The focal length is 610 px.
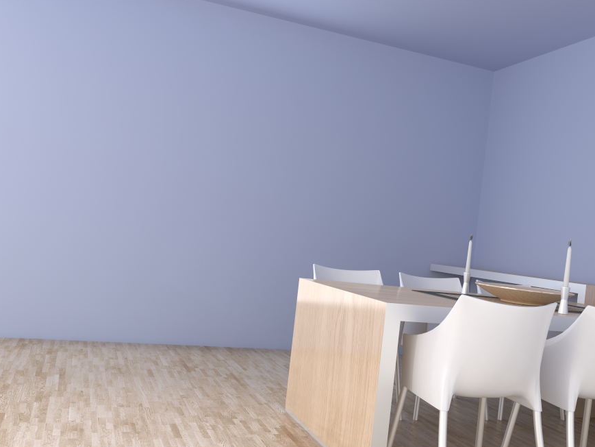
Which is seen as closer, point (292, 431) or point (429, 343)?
point (429, 343)

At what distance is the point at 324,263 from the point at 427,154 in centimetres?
139

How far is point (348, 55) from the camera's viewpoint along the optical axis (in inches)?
205

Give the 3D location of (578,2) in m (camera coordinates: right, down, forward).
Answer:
(1.87, -1.47, 4.04)

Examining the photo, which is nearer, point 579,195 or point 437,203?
point 579,195

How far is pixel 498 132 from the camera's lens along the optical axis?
218 inches

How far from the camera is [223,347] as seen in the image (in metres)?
4.86

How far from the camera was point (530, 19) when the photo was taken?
14.5ft

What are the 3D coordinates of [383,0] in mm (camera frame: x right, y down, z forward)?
(616, -1600, 4388)

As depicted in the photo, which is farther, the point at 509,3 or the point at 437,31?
the point at 437,31

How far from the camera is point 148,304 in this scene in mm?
4682

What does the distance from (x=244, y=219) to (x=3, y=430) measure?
105 inches

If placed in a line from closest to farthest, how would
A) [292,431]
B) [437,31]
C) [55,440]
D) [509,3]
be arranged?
[55,440] → [292,431] → [509,3] → [437,31]

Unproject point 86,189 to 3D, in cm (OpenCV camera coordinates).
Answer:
(-156, -25, 453)

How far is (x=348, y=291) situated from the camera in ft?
8.78

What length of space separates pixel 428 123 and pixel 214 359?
9.27 ft

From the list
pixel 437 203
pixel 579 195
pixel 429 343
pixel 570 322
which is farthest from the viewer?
pixel 437 203

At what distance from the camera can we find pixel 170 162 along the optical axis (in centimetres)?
473

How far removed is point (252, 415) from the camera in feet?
10.2

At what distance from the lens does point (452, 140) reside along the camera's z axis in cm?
557

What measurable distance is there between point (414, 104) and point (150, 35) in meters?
2.33

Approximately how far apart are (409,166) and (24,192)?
315 cm

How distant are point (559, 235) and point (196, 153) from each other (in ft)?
9.51
